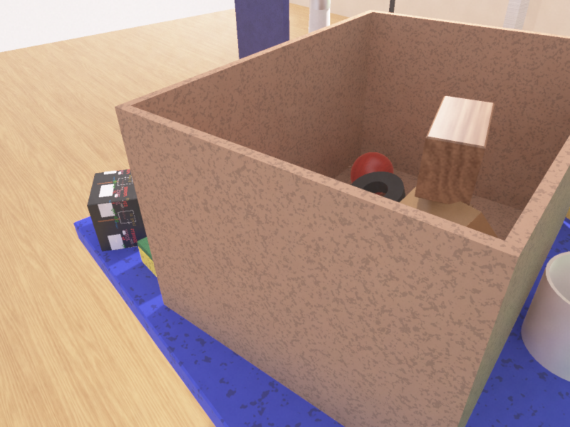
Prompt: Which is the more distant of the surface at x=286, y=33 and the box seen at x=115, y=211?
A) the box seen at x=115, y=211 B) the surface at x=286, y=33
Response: B

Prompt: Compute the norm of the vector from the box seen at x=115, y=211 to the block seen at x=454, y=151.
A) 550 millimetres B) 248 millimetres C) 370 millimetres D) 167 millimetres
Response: C

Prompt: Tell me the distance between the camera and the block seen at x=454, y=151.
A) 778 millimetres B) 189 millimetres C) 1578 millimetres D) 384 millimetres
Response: D

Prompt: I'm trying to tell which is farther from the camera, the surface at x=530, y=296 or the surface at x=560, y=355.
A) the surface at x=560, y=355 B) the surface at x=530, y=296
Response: B

